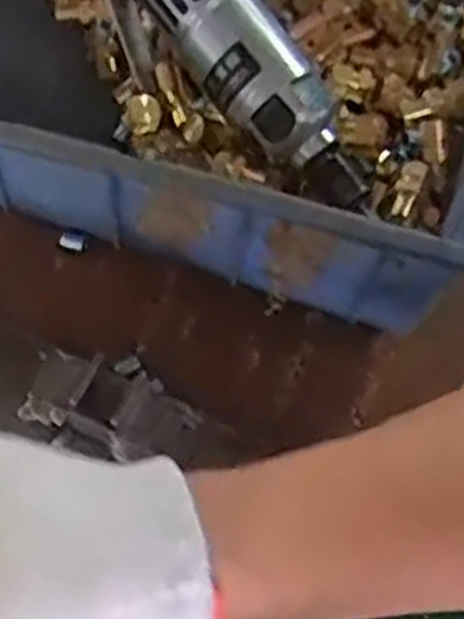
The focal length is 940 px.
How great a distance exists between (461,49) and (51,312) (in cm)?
22.1

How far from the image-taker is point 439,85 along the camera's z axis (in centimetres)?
45.2

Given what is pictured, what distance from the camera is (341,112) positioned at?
0.45 m

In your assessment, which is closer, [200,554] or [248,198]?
[200,554]

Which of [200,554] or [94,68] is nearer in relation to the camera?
[200,554]

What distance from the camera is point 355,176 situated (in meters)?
0.42

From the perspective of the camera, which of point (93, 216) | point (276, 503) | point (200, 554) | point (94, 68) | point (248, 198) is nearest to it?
point (200, 554)

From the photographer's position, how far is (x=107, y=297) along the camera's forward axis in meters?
0.43

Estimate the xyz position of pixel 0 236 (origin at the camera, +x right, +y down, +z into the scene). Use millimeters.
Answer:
(-108, -34, 438)

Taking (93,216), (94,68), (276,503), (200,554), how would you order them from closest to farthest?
(200,554), (276,503), (93,216), (94,68)

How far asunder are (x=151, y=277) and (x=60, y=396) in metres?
0.08

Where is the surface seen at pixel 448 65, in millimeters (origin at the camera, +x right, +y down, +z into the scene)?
(95, -107, 458)

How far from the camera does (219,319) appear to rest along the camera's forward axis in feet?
1.40

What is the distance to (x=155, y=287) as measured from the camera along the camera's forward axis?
1.436 ft

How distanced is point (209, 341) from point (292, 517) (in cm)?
14.2

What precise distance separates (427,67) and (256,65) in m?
0.09

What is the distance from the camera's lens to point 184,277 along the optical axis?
17.11 inches

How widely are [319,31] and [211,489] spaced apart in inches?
10.46

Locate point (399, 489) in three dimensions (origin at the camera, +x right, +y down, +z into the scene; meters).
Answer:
(0.050, 0.055, 0.291)

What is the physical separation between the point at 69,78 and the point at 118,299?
0.375 ft

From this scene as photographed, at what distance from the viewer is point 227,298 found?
1.411 feet

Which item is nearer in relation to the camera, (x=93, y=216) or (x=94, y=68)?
(x=93, y=216)

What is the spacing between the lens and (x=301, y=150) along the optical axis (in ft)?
1.37
